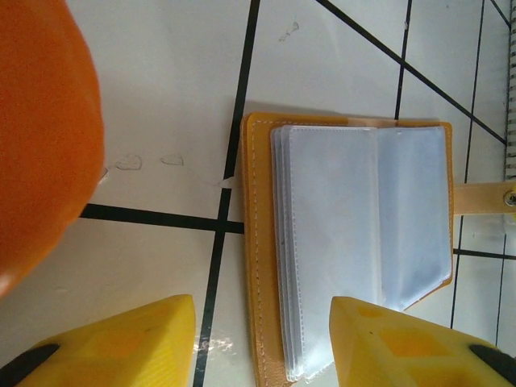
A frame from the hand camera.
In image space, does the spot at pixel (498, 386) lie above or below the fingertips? below
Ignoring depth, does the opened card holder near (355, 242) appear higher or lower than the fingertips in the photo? higher
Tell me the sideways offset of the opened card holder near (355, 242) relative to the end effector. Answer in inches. right by 1.6 in
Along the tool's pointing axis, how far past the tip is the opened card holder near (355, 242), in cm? around 4.7 cm
